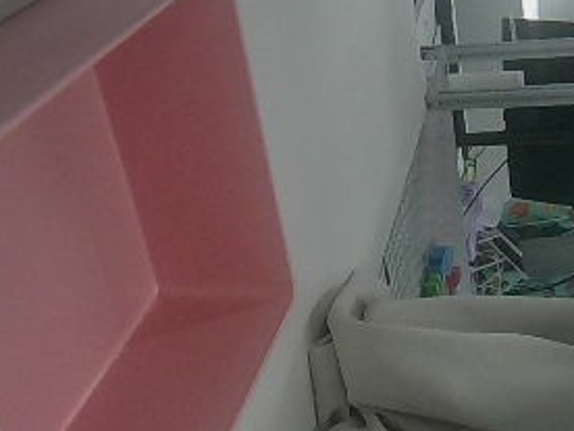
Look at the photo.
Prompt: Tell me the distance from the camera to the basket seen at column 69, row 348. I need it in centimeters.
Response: 59.4 cm

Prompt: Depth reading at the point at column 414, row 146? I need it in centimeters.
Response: 167.5 cm

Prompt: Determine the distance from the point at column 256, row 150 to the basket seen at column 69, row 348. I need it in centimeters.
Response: 16.7 cm

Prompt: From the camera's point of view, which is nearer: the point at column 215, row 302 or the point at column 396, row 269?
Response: the point at column 215, row 302

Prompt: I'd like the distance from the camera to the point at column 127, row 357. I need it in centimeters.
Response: 64.3 cm

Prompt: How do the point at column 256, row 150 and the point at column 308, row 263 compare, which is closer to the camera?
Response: the point at column 256, row 150

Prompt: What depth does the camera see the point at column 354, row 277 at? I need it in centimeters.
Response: 120.4 cm

